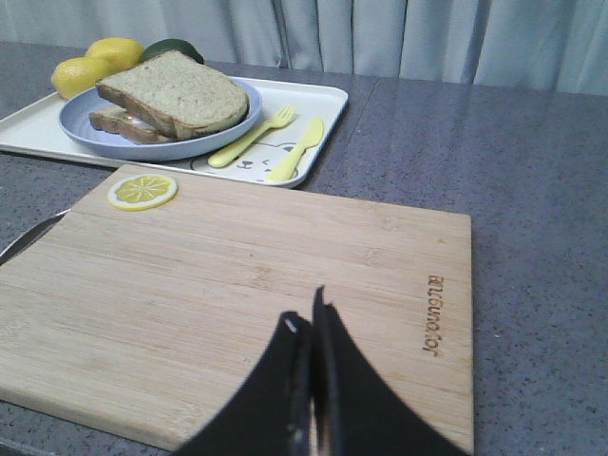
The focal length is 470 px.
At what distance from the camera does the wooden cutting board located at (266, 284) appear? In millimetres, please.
Approximately 322 mm
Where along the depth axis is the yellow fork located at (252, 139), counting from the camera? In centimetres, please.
Approximately 51.6 cm
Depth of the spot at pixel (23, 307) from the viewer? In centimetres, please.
Approximately 30.6 cm
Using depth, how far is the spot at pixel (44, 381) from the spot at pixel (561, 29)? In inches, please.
Approximately 27.5 in
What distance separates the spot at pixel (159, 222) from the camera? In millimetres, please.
Approximately 380 mm
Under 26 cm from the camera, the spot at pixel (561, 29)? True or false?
False
